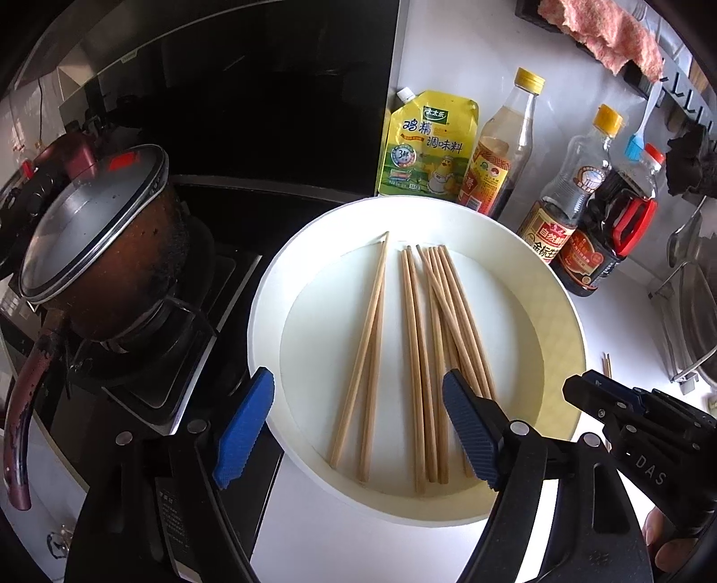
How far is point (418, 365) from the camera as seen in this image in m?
0.224

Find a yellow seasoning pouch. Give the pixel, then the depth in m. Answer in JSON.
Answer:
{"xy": [424, 148], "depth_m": 0.343}

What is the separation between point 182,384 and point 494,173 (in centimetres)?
39.9

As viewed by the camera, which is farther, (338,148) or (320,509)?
(338,148)

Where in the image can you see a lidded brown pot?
(103, 251)

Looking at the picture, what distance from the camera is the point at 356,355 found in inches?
8.93

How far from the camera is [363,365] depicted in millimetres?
224

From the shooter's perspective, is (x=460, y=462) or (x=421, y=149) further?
(x=421, y=149)

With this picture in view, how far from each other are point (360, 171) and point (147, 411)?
38.7cm

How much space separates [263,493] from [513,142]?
424 millimetres

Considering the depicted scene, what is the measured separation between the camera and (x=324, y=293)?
0.854 feet

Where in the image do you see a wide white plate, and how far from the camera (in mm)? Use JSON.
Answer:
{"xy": [265, 323], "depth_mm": 197}

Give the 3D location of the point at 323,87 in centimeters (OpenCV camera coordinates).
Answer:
(-4.1, -25.1, 25.2)

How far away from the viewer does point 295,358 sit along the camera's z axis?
0.733 ft

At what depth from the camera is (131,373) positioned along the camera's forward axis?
0.178 metres

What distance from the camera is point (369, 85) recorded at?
24.2 cm

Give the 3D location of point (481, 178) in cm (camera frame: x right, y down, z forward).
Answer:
(14.6, -14.3, 27.9)

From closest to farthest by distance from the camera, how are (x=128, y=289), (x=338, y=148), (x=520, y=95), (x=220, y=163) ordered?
(x=128, y=289) < (x=520, y=95) < (x=338, y=148) < (x=220, y=163)

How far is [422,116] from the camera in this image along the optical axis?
315 mm

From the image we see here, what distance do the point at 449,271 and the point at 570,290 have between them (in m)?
0.229
